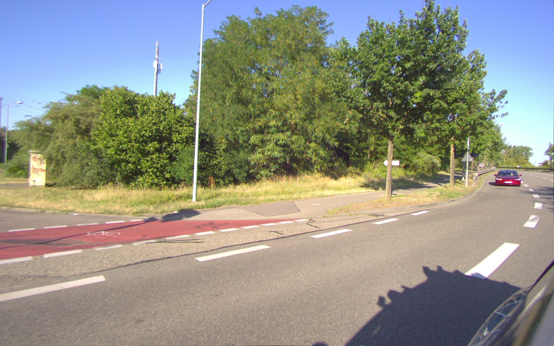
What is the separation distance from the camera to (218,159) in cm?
1790

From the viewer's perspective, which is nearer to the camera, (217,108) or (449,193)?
(449,193)

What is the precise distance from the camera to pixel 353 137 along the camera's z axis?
35324 millimetres

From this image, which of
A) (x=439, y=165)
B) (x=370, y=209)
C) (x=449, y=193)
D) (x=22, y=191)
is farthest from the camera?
(x=439, y=165)

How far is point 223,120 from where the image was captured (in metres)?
19.1

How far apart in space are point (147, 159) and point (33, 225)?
7630 millimetres

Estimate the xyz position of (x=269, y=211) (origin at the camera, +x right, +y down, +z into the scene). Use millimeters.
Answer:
(-141, 1527, 10848)

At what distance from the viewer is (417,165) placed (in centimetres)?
4096

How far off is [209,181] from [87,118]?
7.10 m

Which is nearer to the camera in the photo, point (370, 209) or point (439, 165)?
point (370, 209)

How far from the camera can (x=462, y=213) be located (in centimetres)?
1076

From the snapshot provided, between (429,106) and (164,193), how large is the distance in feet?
42.3

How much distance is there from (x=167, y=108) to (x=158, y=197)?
5.76 metres

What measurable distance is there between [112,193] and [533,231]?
48.3 ft

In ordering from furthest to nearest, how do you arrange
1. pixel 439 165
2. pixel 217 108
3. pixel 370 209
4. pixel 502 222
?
pixel 439 165 > pixel 217 108 > pixel 370 209 > pixel 502 222

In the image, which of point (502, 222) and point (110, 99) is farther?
point (110, 99)

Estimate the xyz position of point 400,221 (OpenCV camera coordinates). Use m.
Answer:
(3.96, 1.56, 8.90)

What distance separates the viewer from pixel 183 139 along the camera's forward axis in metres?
16.1

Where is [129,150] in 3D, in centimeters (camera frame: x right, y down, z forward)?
(-743, -92, 1474)

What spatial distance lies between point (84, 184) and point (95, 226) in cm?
1031

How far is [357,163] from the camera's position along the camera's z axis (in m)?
33.7

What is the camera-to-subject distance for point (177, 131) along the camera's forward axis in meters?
16.0

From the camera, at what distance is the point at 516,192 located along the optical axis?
1896 cm
